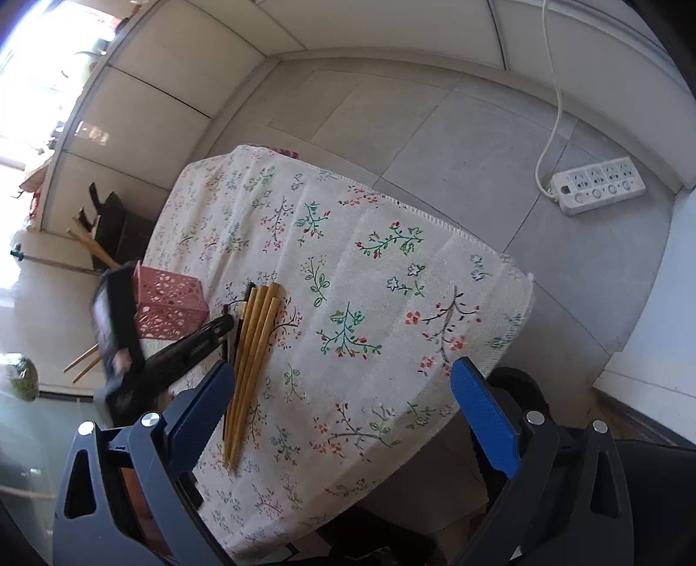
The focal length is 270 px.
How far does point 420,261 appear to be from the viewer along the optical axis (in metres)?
0.19

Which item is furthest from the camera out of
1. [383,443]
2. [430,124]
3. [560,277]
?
[430,124]

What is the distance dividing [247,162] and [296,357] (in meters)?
0.29

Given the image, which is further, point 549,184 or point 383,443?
point 549,184

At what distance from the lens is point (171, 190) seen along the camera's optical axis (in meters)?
1.07

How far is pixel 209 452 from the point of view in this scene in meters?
0.30

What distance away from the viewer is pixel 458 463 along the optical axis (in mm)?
381

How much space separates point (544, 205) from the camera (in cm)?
35.3

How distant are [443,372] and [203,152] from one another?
1.38m

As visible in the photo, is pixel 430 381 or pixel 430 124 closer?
pixel 430 381

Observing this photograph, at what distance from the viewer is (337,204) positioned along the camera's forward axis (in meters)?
0.24

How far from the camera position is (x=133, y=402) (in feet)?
0.44

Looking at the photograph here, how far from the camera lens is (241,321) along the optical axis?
0.919 ft

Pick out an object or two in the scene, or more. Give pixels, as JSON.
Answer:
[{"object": "white power strip", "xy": [598, 185]}]

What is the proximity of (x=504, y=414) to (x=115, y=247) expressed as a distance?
123.8 cm

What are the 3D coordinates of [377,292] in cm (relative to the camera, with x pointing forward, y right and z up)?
(20.3, 2.6, -0.3)

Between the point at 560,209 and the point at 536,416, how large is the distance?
17.80 inches

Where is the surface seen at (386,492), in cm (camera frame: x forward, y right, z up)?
(43.6, 9.1, -42.5)
